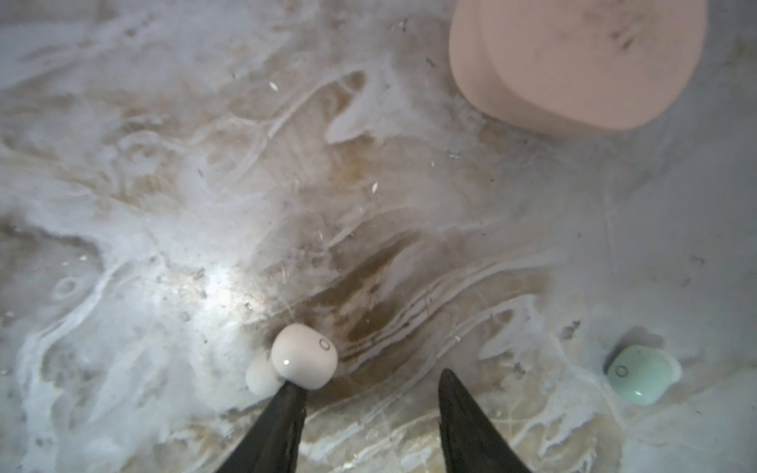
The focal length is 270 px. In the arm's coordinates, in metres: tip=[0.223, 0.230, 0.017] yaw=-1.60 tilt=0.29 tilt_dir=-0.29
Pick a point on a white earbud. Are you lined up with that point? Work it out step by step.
White earbud: pixel (303, 361)
Going straight down, the gripper lands at: (369, 374)
Error right in the image ≈ -0.021 m
Error up in the image ≈ 0.013 m
Image right, in the arm's axes = (cos(yaw), sin(yaw)) = (cos(-1.60), sin(-1.60)) = (-0.029, -1.000)
Image up, in the arm's axes = (-sin(yaw), cos(yaw)) = (1.000, -0.029)
Move = error right × image right + error up × image up = -0.021 × (-0.029, -1.000) + 0.013 × (1.000, -0.029) = (0.014, 0.021) m
Target = tip + move = (0.223, 0.230) + (0.014, 0.021) = (0.237, 0.251) m
Distance to move = √(0.014² + 0.021²) = 0.025 m
Lined up (within 0.02 m)? 0.025 ≥ 0.02, so no
